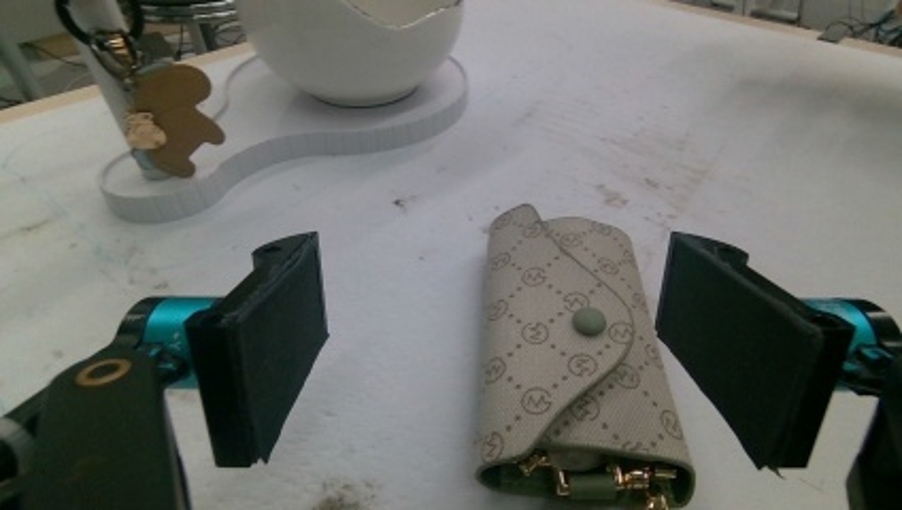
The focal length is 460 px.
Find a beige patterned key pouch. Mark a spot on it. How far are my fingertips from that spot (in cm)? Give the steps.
Where the fingertips would meet: pixel (490, 285), depth ≈ 11.4 cm
Beige patterned key pouch: pixel (581, 432), depth ≈ 13.0 cm
Ahead = object depth - fingertip depth = 13.0 - 11.4 = 1.6 cm
Right of the fingertips ≈ 2.7 cm
Down from the fingertips ≈ 4.3 cm
Straight-line distance = √(ahead² + right² + down²) = √(1.6² + 2.7² + 4.3²) = 5.3 cm
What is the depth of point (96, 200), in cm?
23.8
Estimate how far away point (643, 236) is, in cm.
23.2
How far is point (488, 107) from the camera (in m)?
0.335
